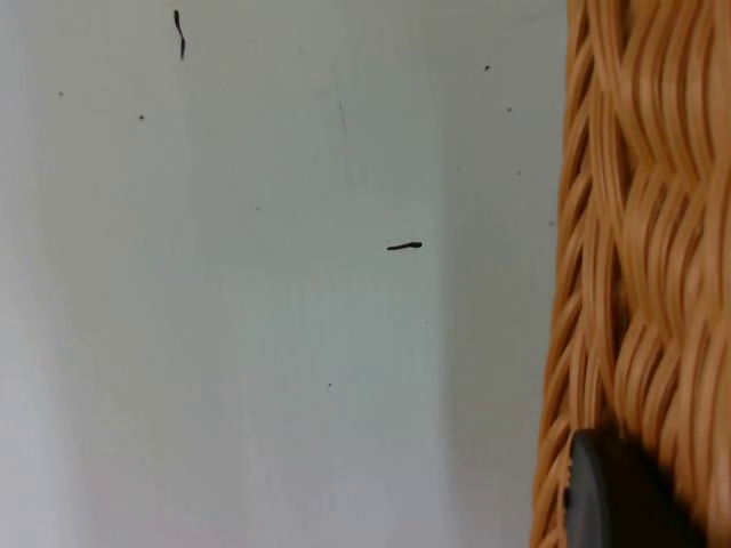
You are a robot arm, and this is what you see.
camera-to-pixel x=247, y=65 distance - 214 millimetres.
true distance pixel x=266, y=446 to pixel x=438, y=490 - 75 millimetres.
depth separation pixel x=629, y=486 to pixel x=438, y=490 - 155 millimetres.
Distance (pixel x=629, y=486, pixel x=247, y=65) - 161 millimetres.
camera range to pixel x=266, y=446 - 240 millimetres.
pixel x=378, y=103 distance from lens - 229 millimetres.
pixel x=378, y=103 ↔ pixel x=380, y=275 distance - 57 millimetres.
